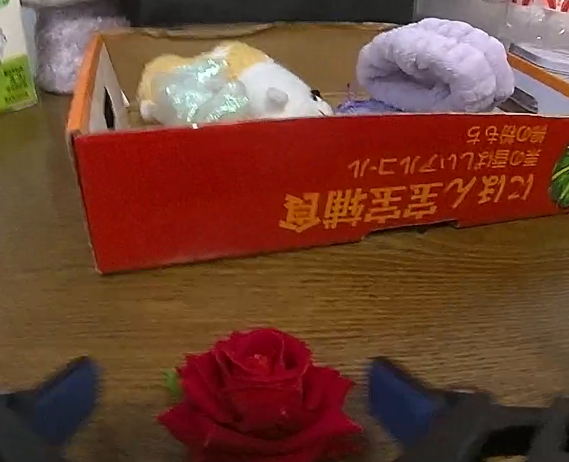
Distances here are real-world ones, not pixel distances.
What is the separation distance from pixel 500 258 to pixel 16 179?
0.301 m

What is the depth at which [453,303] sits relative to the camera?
0.703 ft

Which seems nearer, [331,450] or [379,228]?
[331,450]

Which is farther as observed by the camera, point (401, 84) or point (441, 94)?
point (401, 84)

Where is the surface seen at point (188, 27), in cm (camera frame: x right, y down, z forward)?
(-7.9, -17.4, 38.8)

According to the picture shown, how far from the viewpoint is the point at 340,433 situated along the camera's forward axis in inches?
5.10

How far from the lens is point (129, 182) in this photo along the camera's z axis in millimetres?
190

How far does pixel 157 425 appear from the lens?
0.154m

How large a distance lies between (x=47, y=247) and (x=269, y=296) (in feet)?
0.388

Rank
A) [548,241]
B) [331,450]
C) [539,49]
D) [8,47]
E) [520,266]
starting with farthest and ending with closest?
[539,49], [8,47], [548,241], [520,266], [331,450]

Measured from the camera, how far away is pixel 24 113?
392mm

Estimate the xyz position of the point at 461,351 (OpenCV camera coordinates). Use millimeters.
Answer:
(74, 49, 190)

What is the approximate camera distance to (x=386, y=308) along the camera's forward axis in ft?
0.690

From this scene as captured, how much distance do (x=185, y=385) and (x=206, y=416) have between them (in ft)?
0.036

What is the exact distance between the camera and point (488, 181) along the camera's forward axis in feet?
0.818

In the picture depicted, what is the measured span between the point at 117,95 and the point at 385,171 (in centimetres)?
21.8

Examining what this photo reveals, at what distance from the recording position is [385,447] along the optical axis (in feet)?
0.499
